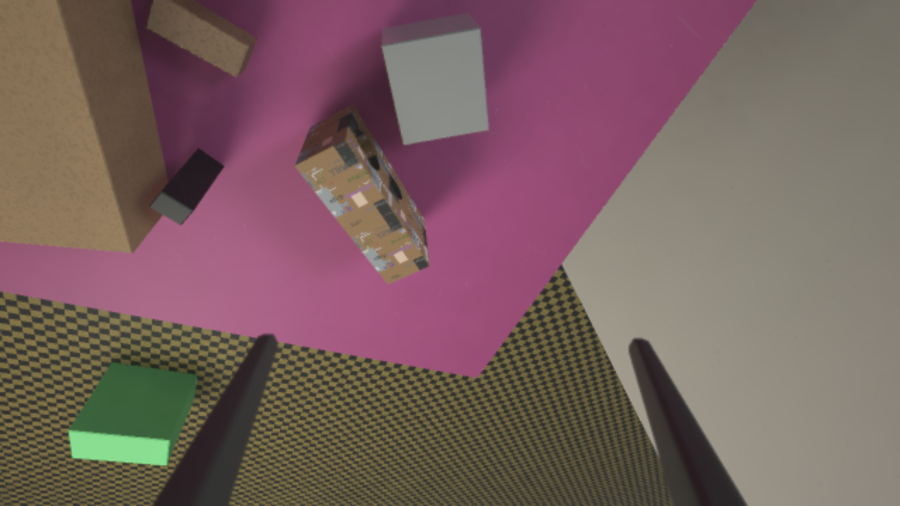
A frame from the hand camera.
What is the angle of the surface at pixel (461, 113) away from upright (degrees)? 90
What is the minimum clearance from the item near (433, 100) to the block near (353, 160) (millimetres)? 29
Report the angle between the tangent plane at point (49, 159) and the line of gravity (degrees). 90
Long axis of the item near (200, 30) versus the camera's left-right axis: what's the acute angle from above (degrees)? 34
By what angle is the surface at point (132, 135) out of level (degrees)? 90
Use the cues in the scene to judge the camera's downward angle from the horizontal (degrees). 52
